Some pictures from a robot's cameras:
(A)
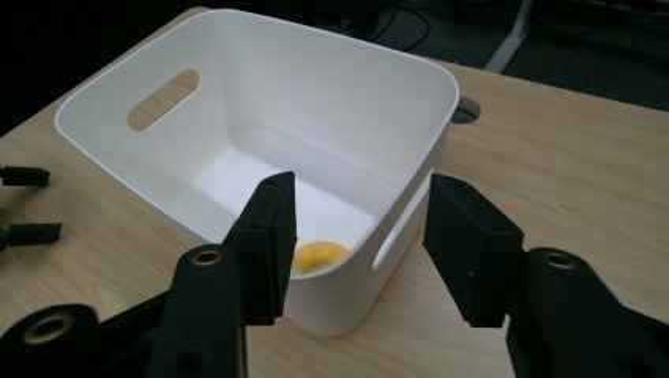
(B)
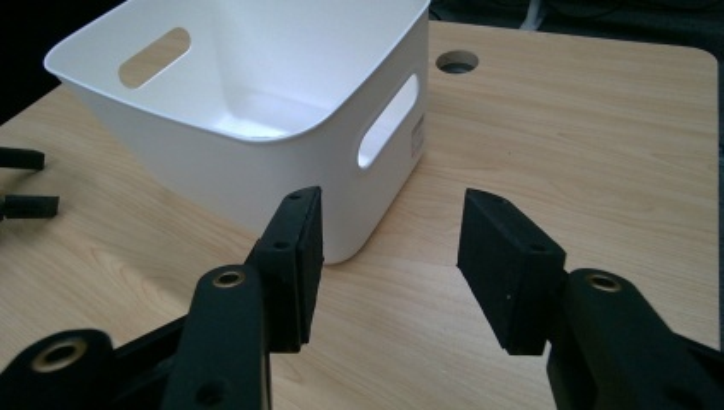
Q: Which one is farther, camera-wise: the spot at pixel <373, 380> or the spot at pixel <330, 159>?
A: the spot at pixel <373, 380>
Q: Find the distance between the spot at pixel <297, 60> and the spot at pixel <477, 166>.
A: roughly 211 millimeters
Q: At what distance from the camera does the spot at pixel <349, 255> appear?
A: roughly 286 millimeters
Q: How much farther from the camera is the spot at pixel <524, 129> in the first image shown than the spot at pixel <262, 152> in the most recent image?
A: 194 millimeters
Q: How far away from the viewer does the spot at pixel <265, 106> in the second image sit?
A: roughly 430 millimeters
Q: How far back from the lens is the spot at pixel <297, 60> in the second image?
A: roughly 385 millimeters
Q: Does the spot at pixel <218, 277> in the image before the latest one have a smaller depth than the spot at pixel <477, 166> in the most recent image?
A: yes
